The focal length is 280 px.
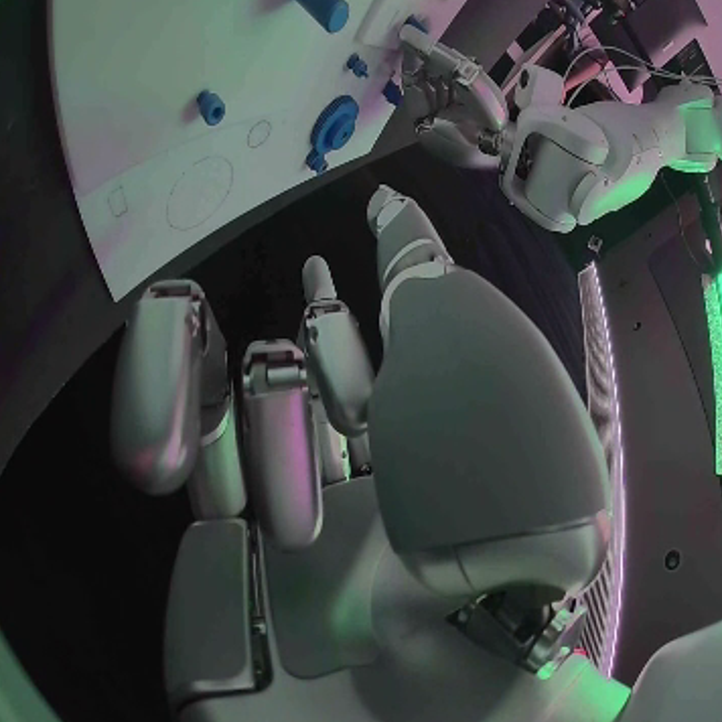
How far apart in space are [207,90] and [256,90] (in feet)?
0.134

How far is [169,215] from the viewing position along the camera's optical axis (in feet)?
0.564

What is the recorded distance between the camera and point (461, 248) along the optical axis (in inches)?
42.30

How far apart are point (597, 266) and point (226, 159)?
9.755ft

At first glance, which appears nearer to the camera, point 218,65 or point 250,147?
point 218,65

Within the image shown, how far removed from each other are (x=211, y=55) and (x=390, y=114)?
32.0 cm

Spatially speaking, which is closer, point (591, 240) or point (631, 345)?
point (631, 345)

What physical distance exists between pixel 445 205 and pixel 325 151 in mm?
989

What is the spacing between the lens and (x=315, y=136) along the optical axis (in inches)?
9.47

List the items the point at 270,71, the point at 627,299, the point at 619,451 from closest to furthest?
the point at 270,71, the point at 619,451, the point at 627,299

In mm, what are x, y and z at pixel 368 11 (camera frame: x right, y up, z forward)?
(-3, 221, 144)

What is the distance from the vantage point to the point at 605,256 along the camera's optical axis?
186.6cm

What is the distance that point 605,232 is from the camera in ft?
5.950

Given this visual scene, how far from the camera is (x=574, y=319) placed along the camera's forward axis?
1745 mm

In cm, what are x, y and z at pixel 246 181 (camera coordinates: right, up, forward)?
(-11.1, 12.9, 22.2)

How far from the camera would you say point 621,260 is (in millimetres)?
1646

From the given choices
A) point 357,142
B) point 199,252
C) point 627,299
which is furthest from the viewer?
point 627,299

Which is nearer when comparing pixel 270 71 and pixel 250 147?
pixel 270 71

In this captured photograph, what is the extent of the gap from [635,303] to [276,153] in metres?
2.392

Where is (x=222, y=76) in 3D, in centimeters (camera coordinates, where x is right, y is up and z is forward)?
(-8.2, 12.1, 10.8)

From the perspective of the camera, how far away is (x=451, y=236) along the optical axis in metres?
1.049

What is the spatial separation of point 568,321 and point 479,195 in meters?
1.070

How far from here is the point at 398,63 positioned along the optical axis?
0.775 feet
